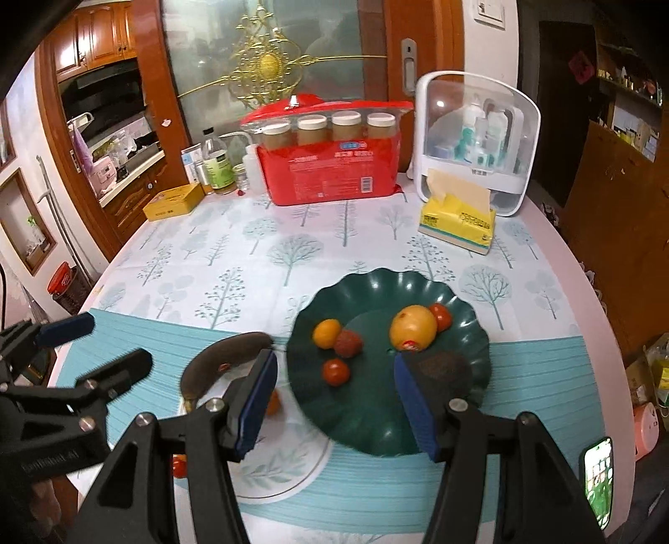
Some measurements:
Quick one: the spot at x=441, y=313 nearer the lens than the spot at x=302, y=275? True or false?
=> True
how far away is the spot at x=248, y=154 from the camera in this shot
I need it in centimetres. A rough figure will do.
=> 55 cm
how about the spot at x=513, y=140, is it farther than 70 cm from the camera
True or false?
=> False
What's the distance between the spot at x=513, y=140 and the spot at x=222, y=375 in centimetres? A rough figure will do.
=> 65 cm
